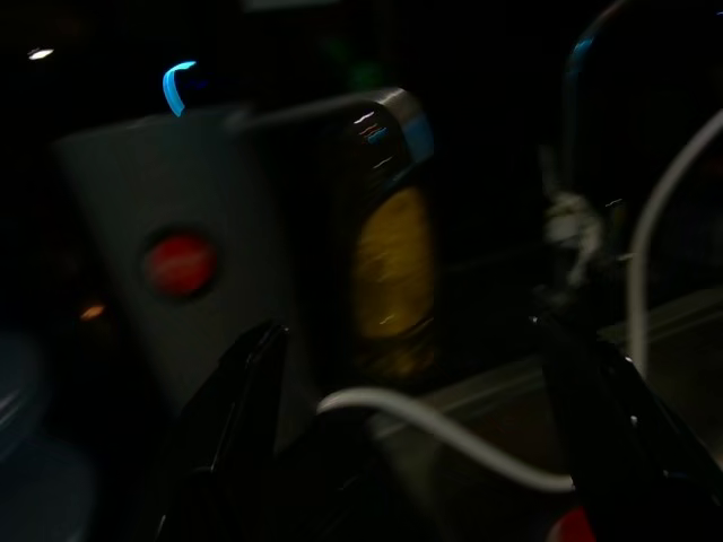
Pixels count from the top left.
1. Compare the depth of the yellow bottle @ <389, 278> and the grey canister @ <185, 271>; which is closer to the camera?
[1] the yellow bottle
[2] the grey canister
[2]
2. Compare the depth of the surface at <112, 224> and the surface at <411, 216>; which is closer to the camera?
[1] the surface at <411, 216>
[2] the surface at <112, 224>
[2]
3. Compare the depth of the surface at <393, 185> and the surface at <170, 250>; which is closer to the camera?
[1] the surface at <393, 185>
[2] the surface at <170, 250>
[2]
4. Compare the depth of the surface at <355, 84> and the surface at <689, 305>; which is closer to the camera?
[1] the surface at <355, 84>
[2] the surface at <689, 305>
[1]
5. What's the camera's distance to the surface at <224, 290>?
[1] 49 cm
[2] 28 cm
[3] 88 cm
[2]
6. Please estimate how far the grey canister @ <185, 271> lies from the yellow bottle @ <389, 278>.
[1] 35 cm
[2] 19 cm
[2]
